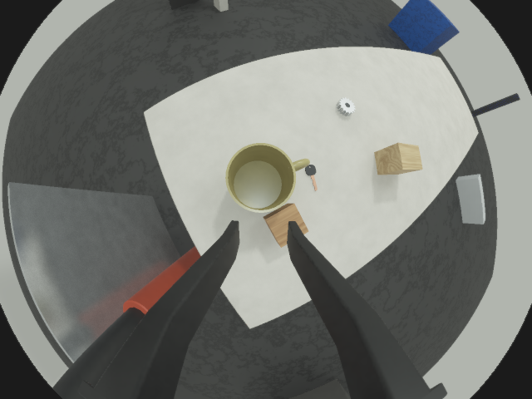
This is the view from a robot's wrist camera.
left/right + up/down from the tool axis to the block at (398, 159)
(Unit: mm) right: 246 millimeters, up: 57 millimeters
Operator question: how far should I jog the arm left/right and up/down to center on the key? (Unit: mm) right: 86 millimeters, up: 17 millimeters
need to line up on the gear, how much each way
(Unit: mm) right: 174 millimeters, up: 164 millimeters
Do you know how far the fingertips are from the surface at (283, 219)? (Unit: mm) 129 millimeters
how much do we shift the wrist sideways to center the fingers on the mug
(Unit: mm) left: 3 millimeters
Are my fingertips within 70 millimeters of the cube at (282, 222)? no
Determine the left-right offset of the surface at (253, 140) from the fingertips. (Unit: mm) left: 18 millimeters
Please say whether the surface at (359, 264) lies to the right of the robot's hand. yes
